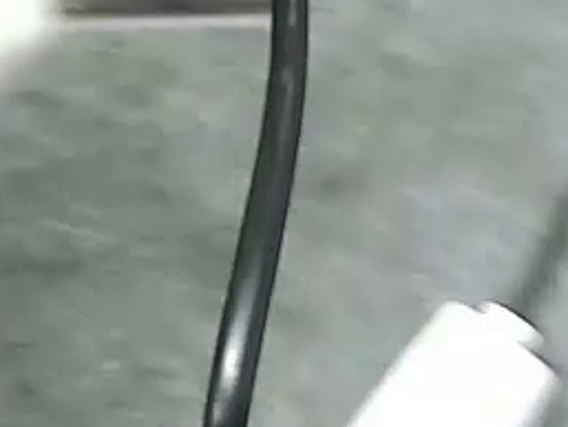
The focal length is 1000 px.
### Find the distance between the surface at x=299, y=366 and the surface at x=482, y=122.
3.4 inches

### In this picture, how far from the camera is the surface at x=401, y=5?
11.7 inches

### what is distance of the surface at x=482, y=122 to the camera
11.2 inches

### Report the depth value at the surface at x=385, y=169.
10.9 inches

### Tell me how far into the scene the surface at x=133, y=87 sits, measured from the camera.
11.0 inches

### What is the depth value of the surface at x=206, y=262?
10.4 inches

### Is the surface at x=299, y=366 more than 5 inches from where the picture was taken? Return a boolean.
true

